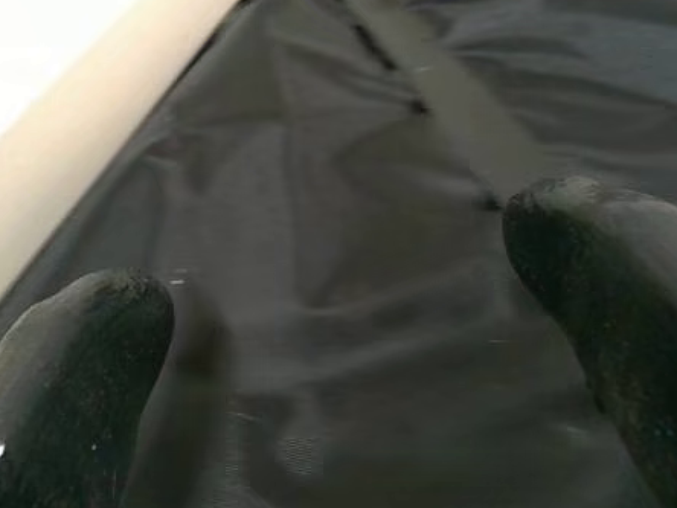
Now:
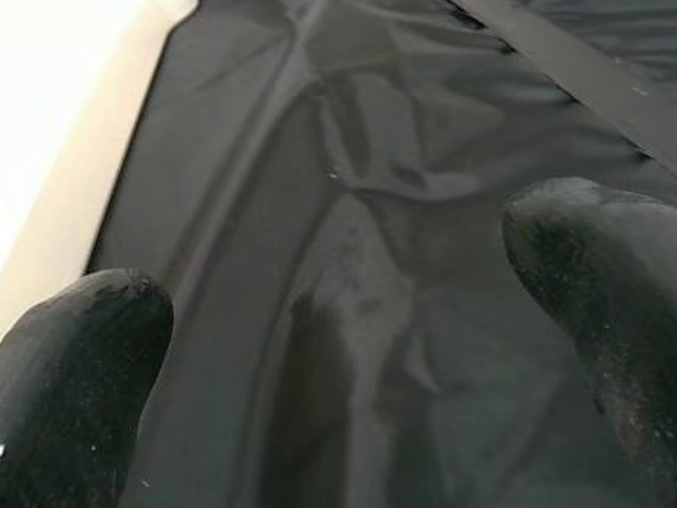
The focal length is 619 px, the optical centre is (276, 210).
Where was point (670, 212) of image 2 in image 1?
on the gripper
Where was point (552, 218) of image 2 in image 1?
on the gripper
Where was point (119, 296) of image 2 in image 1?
on the gripper
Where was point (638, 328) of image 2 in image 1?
on the gripper
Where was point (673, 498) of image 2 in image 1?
on the gripper
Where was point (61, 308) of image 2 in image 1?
on the gripper
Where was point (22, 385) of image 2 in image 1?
on the gripper
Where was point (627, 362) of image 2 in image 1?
on the gripper
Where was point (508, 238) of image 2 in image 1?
on the gripper
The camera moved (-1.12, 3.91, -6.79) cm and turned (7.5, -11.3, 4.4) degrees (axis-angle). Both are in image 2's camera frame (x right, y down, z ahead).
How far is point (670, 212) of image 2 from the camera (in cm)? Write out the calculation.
In image 1: it moves with the camera, so can't triangulate
Estimated depth ≈ 7.6 cm
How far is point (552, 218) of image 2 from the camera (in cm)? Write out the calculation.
In image 1: it moves with the camera, so can't triangulate
Estimated depth ≈ 8.8 cm
